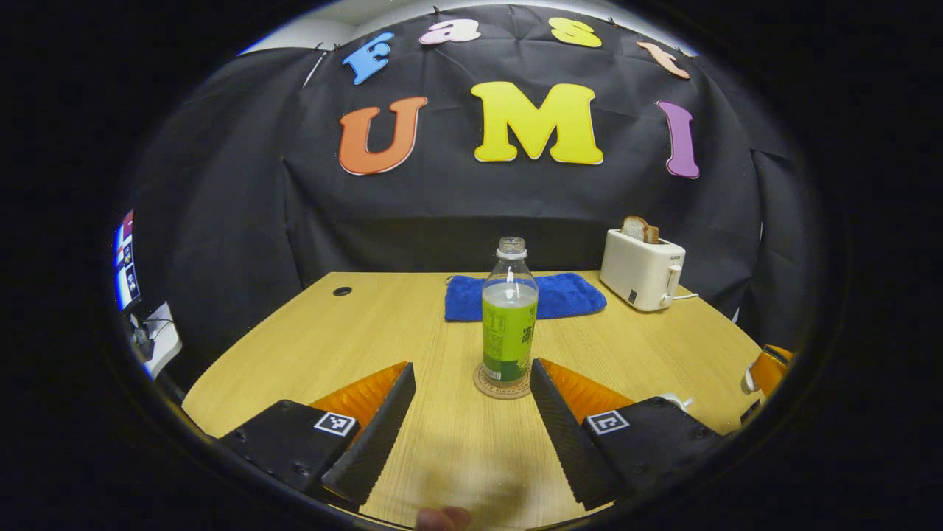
The real width of the green label seen at (509, 321) is roughly 5.0 centimetres.
The vector from the blue cloth seen at (571, 297) to the round coaster seen at (505, 391) has a length of 27.9 centimetres.
